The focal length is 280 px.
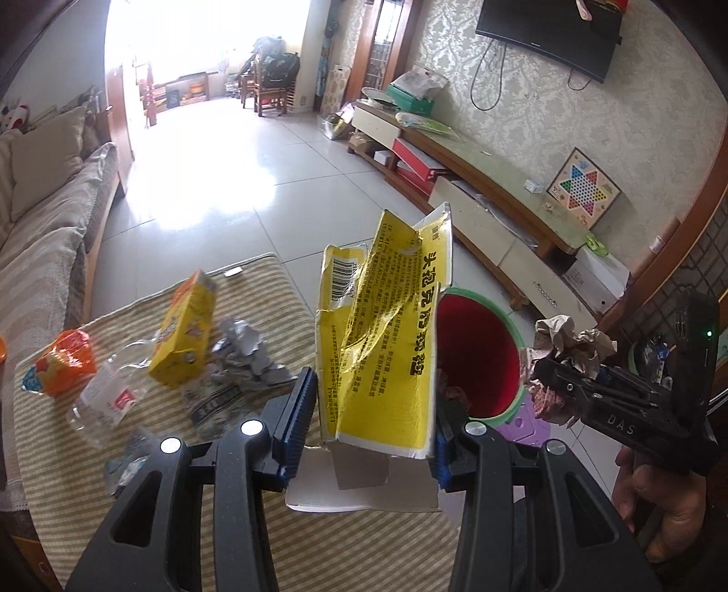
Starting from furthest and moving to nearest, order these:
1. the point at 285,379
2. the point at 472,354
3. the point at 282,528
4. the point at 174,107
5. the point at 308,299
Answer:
the point at 174,107 > the point at 308,299 > the point at 472,354 > the point at 285,379 > the point at 282,528

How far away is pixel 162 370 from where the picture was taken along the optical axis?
207 millimetres

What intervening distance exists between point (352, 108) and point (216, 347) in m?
2.28

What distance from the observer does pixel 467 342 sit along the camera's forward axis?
0.51 metres

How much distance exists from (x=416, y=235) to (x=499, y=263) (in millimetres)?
1147

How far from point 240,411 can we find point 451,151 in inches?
49.71

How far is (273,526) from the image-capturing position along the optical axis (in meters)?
0.20

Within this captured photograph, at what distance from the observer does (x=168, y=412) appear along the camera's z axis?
23.6 cm

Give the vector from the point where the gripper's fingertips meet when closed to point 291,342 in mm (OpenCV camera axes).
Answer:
(-86, 7, 191)

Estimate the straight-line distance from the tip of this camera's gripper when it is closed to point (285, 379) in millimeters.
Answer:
175

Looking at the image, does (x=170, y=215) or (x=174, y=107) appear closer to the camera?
(x=170, y=215)

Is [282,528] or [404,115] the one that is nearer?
[282,528]

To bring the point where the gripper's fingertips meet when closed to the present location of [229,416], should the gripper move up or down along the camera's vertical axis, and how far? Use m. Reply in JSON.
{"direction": "down", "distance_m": 0.067}

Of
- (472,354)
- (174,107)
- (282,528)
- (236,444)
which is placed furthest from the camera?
(174,107)

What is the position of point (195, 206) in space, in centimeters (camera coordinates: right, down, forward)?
(-85.4, -50.9, 115.9)

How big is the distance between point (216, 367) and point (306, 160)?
1720mm

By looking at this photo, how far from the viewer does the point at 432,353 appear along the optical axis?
0.283ft

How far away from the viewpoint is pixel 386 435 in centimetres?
7.8

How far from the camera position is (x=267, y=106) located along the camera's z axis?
226.5 centimetres

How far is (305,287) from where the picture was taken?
97.0cm

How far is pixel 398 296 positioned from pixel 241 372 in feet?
0.66

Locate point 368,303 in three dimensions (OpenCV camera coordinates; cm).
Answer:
(0.1, -0.1, 10.6)

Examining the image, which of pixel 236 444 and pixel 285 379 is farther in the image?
pixel 285 379

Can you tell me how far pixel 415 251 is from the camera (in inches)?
4.45

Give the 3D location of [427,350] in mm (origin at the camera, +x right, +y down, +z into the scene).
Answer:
(20, 14, 87)

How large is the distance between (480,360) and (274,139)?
2.13 metres

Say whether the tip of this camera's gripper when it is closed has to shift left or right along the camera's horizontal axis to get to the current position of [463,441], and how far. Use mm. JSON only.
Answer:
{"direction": "right", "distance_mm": 29}
